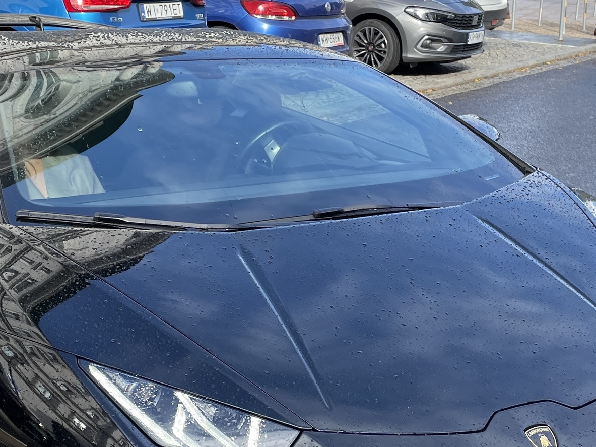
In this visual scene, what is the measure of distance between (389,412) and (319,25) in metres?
9.23

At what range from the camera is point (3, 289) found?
267cm

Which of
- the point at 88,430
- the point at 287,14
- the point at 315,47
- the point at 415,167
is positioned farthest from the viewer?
the point at 287,14

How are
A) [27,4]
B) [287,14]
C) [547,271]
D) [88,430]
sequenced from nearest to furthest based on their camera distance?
[88,430]
[547,271]
[27,4]
[287,14]

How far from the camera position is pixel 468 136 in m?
3.93

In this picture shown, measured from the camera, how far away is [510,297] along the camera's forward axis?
2.81 metres

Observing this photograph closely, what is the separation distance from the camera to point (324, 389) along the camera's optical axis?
236 centimetres

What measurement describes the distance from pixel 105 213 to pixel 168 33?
123cm

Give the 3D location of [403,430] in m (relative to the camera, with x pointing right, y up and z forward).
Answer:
(0.21, -0.41, 2.29)

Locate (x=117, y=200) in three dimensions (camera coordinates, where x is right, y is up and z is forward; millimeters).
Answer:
(-479, 61, 3081)

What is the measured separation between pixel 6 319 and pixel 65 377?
293 mm

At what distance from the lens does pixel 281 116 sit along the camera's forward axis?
11.9 ft

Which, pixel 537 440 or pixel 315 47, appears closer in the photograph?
pixel 537 440

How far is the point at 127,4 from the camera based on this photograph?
919 cm

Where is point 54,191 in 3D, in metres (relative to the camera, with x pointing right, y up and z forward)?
(-0.64, 0.09, 3.07)

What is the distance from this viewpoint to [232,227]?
299 cm

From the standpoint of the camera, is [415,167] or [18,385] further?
[415,167]

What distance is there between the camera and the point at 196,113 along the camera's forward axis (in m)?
3.47

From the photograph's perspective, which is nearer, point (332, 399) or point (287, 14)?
point (332, 399)

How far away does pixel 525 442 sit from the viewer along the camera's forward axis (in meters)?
2.32

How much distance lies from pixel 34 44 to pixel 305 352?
1.75 m

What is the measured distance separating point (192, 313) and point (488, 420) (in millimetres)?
672

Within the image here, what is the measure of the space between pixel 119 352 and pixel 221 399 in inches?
10.0
